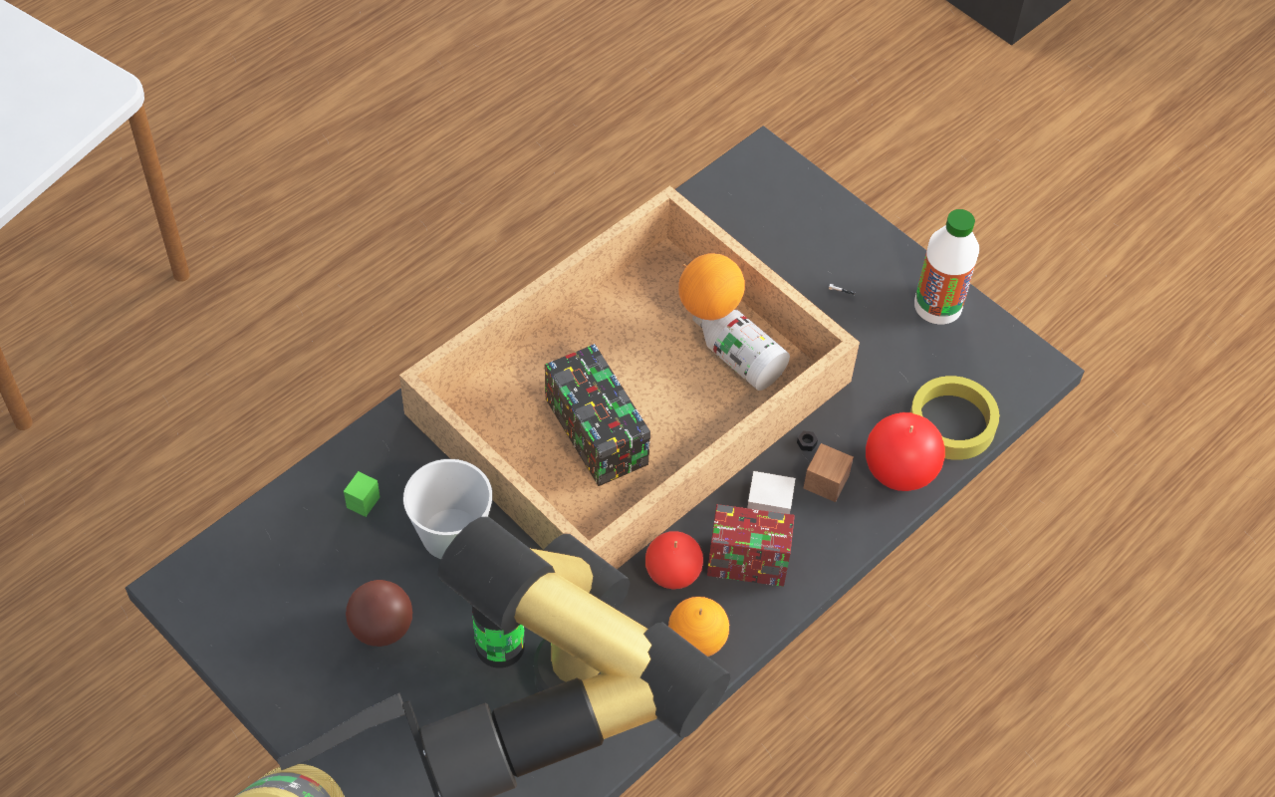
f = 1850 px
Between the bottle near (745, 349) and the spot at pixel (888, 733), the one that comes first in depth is the bottle near (745, 349).
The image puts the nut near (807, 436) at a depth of 2.0m.
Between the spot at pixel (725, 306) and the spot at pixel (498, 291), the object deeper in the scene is the spot at pixel (498, 291).
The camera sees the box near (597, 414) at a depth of 2.0m.
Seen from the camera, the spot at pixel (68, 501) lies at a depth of 3.0m.
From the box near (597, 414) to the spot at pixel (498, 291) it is 1.3m.
